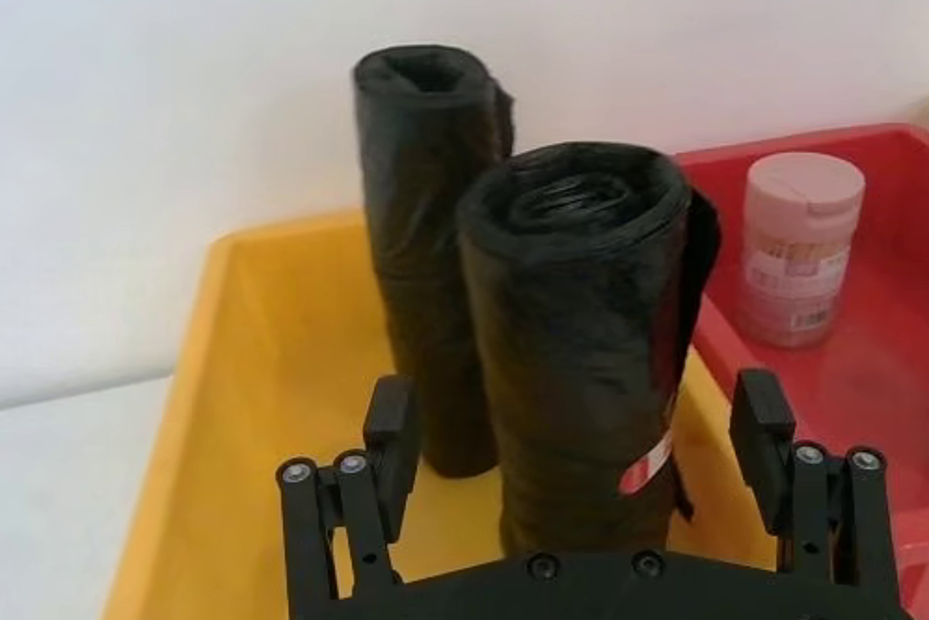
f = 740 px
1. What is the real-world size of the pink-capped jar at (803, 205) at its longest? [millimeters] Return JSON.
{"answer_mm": 96}
